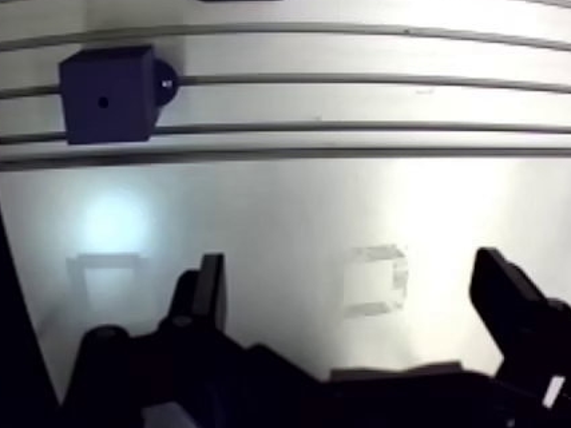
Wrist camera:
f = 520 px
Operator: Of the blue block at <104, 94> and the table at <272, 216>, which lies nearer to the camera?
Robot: Going with the blue block.
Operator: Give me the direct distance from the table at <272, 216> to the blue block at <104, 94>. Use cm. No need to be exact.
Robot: It's about 22 cm.
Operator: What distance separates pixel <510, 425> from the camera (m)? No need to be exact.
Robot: Somewhere near 0.08 m.
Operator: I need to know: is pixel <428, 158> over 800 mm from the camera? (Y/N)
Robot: N
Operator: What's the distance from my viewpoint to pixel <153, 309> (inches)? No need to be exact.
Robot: Looks like 23 in.
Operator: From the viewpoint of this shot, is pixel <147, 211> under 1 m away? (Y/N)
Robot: Y
